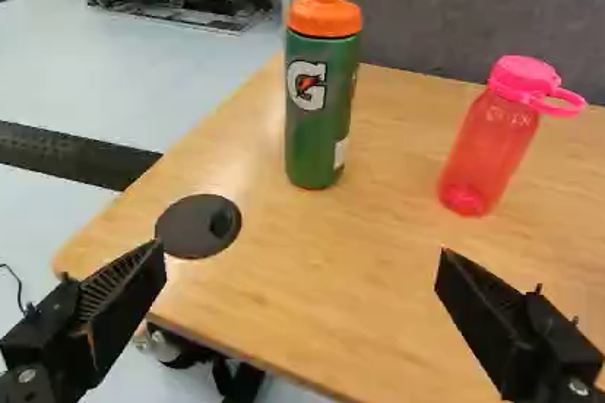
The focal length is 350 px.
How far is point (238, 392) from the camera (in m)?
0.861
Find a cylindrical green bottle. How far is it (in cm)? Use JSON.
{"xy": [323, 29], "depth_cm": 30.6}
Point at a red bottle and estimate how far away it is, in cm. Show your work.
Location: (499, 127)
Endpoints: (438, 197), (553, 70)
Size in the image = sqrt((553 - 438)**2 + (197 - 70)**2) = 171 px
Actual size ~ 17.3 cm
Depth = focal length * actual size / size in the image = 350 * 17.3 / 171 = 35.4 cm
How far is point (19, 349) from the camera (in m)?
0.104
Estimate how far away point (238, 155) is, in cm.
48.7
